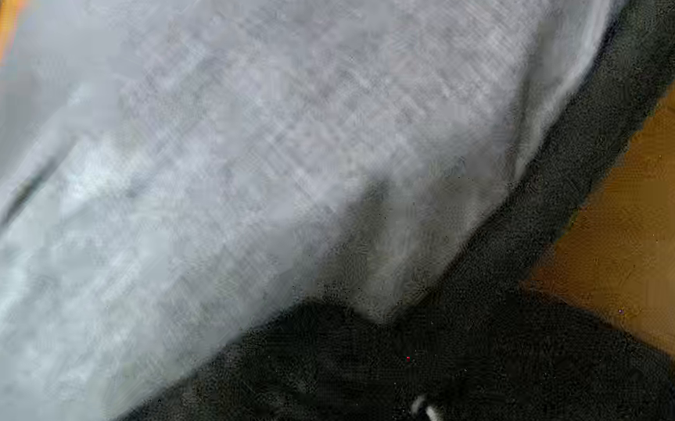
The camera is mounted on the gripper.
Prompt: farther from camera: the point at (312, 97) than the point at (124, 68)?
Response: no

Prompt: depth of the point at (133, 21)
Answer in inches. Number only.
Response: 4.3

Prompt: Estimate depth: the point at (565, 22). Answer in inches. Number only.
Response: 2.7

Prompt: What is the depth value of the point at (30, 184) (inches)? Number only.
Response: 4.2

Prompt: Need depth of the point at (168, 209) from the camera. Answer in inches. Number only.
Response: 3.4

